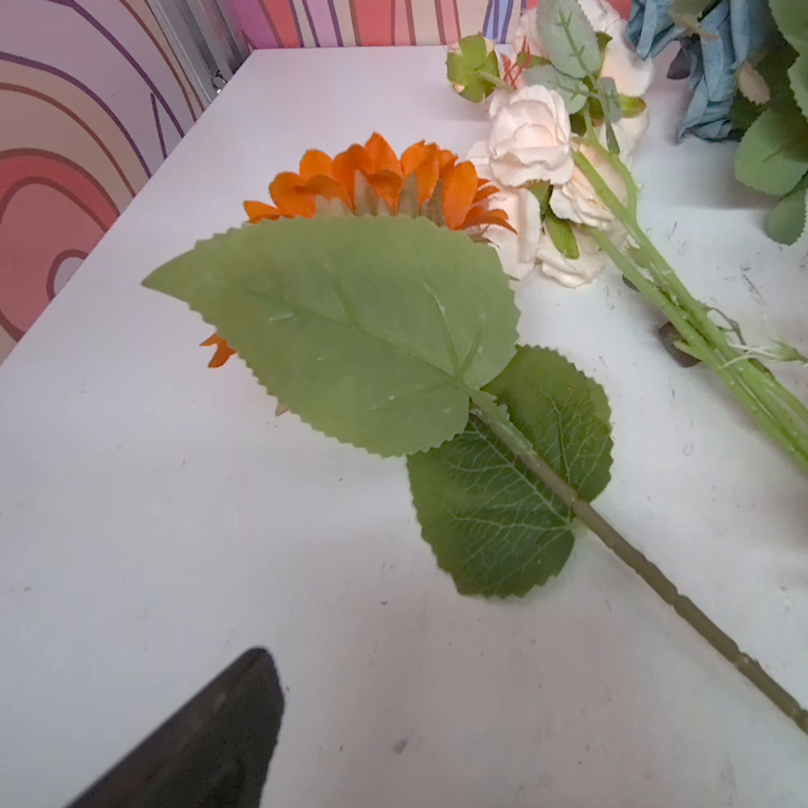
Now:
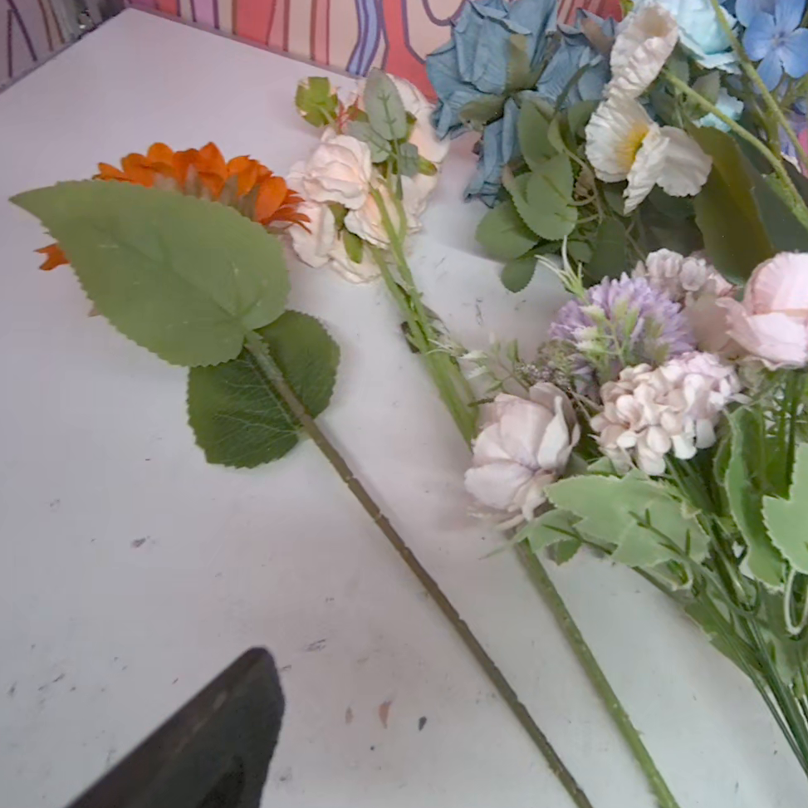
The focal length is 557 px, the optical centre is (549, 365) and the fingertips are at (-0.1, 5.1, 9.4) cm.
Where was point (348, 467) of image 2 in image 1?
[666, 578]
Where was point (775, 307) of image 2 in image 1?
out of view
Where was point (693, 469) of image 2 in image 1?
out of view
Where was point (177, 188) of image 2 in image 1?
[345, 209]
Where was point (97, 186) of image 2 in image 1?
[247, 233]
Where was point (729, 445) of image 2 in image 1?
out of view
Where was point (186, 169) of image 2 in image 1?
[352, 179]
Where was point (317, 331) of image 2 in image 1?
[563, 369]
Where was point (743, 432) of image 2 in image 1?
out of view
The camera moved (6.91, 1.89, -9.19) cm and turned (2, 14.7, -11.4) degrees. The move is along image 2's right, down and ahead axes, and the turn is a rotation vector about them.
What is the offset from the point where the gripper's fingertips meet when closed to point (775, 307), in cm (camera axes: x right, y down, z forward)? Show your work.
Same point in image 1: out of view, so can't triangulate
Estimated depth ≈ 18.5 cm
Right of the camera = (x - centre x) × depth / focal length = (775 - 549) × 18.5 / 557 = 7.5 cm
Down from the camera = (y - centre y) × depth / focal length = (307 - 365) × 18.5 / 557 = -1.9 cm
Offset = (right, down, depth) - fingertips = (7.5, -1.9, 18.5) - (-0.1, 5.1, 9.4) = (7.6, -7.0, 9.1) cm
Between the fingers? no
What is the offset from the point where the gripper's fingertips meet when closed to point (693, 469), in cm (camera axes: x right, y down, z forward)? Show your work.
Same point in image 1: out of view, so can't triangulate
Estimated depth ≈ 20.2 cm
Right of the camera ≈ 5.2 cm
Down from the camera ≈ 3.5 cm
Offset = (right, down, depth) - fingertips = (5.2, 3.5, 20.2) - (-0.1, 5.1, 9.4) = (5.3, -1.6, 10.8) cm
Between the fingers? no
